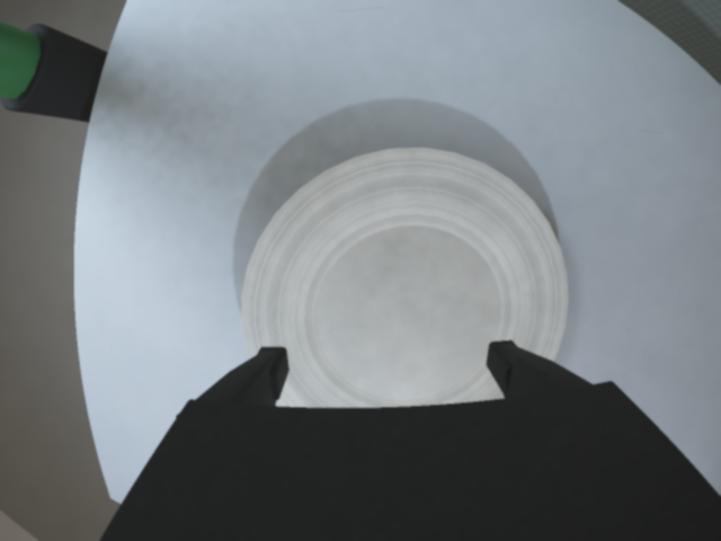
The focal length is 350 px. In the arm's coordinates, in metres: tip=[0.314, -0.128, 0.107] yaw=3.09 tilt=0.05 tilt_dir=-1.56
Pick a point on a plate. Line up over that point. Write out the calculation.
Plate: at (403, 282)
Going straight down, the gripper lands at: (378, 285)
Error right in the picture ≈ 0.017 m
Error up in the picture ≈ 0.003 m
Picture right, in the arm's axes = (cos(yaw), sin(yaw)) = (cos(3.09), sin(3.09)) = (-0.999, 0.052)
Picture up, in the arm's axes = (-sin(yaw), cos(yaw)) = (-0.052, -0.999)
Move = error right × picture right + error up × picture up = 0.017 × (-0.999, 0.052) + 0.003 × (-0.052, -0.999) = (-0.017, -0.002) m
Target = tip + move = (0.314, -0.128) + (-0.017, -0.002) = (0.297, -0.130) m
Distance to move = √((-0.017)² + (-0.002)²) = 0.017 m
Lined up before the move (within 0.02 m)? 0.017 < 0.02, so yes
